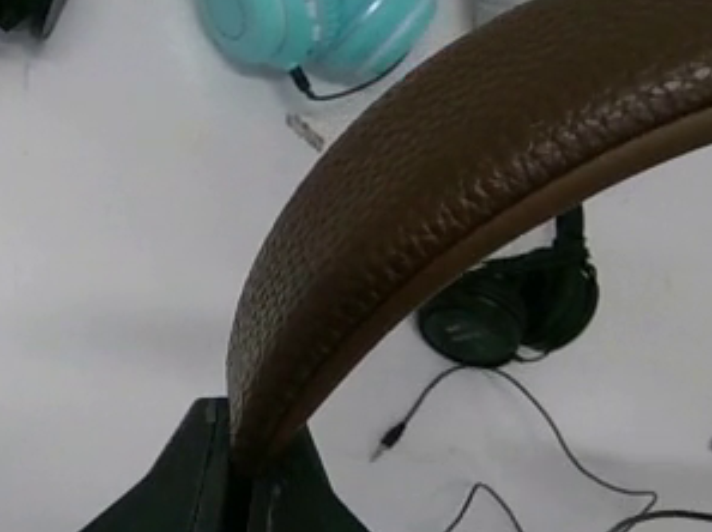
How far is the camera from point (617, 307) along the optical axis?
0.717 metres

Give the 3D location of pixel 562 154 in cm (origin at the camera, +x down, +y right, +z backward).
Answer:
(-1.1, 2.0, -9.4)

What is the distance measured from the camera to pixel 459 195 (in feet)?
0.319

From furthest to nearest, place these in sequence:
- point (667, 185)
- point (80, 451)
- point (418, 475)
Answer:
1. point (667, 185)
2. point (418, 475)
3. point (80, 451)

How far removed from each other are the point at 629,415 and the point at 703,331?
10.2 cm

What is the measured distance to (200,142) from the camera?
571mm

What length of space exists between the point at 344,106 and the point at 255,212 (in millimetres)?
97

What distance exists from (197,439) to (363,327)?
3.4cm

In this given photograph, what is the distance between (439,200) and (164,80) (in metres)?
0.493

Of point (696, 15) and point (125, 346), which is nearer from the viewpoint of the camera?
point (696, 15)

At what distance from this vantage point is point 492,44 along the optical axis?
10.5cm

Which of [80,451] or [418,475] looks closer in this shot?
[80,451]

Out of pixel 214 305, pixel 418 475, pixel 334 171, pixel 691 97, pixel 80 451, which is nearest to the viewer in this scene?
pixel 691 97

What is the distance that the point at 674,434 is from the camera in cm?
73.2

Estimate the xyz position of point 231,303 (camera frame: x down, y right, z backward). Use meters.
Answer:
(0.023, -0.076, -0.568)

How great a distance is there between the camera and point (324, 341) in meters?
0.103

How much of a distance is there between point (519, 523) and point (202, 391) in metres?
0.250

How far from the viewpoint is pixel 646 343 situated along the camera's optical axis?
0.727 meters

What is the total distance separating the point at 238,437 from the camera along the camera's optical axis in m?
0.114

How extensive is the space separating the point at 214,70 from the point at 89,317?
0.560 ft

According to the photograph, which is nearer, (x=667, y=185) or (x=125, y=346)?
(x=125, y=346)

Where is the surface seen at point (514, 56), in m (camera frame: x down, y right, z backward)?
(-0.022, 0.016, -0.102)

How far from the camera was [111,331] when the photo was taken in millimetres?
531
